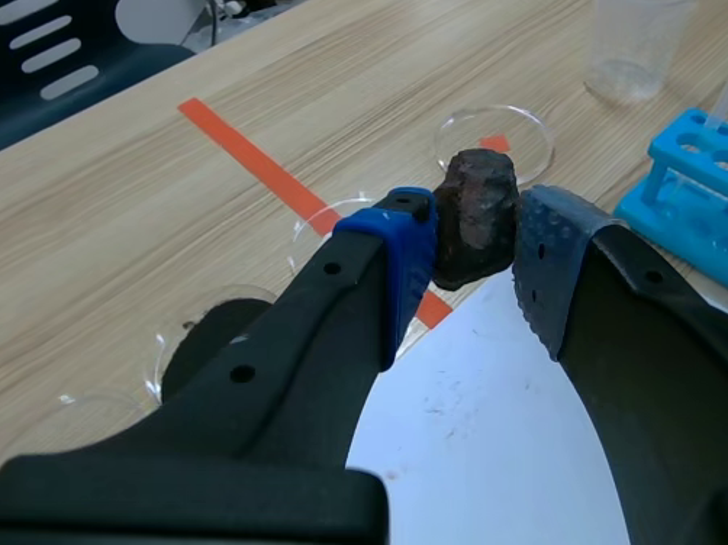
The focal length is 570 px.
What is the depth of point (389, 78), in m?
0.511
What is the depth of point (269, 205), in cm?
41.5
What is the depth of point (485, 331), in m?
0.338
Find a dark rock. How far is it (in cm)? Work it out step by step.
Pixel: (479, 193)
Opposite edges: (475, 280), (477, 150)
Span in the image = √((477 − 475)² + (280 − 150)²) = 130 px
True span ≈ 3.6 cm
Depth = focal length × true span / span in the image = 570 × 3.6 / 130 = 15.8 cm
